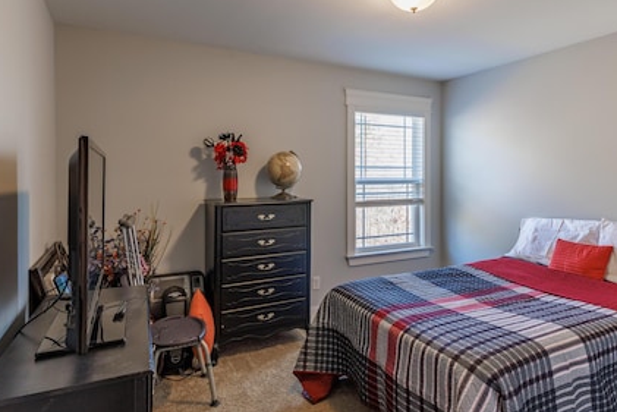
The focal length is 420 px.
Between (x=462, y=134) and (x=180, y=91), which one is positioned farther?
(x=462, y=134)

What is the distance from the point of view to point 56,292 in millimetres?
2226

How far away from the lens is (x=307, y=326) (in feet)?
11.2

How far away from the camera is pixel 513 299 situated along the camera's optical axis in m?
2.30

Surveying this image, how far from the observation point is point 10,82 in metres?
1.85

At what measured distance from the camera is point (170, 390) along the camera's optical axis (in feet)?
9.10

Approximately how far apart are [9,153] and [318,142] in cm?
250

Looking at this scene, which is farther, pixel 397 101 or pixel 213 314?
pixel 397 101

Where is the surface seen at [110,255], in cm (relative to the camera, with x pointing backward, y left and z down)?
(-296, 129, 32)

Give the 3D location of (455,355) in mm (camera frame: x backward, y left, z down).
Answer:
(-1690, -609, 610)

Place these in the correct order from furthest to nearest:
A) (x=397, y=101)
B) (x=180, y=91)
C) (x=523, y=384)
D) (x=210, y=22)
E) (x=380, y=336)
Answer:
(x=397, y=101) > (x=180, y=91) > (x=210, y=22) > (x=380, y=336) > (x=523, y=384)

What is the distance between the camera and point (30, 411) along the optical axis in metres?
1.24

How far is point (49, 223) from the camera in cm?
278

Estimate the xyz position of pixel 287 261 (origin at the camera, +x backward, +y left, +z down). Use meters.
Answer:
(-3.36, 0.14, 0.43)

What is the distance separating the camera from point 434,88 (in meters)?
4.42

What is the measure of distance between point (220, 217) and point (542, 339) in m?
2.23

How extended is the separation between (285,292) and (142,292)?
1.28 meters

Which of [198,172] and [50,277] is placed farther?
[198,172]

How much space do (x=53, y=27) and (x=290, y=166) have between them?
1.92 meters

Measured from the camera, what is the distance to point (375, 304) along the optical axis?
2.30 m

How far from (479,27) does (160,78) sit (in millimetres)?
2447

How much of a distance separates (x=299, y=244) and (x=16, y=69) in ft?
6.86

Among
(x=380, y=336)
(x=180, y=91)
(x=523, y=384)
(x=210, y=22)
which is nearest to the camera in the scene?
(x=523, y=384)
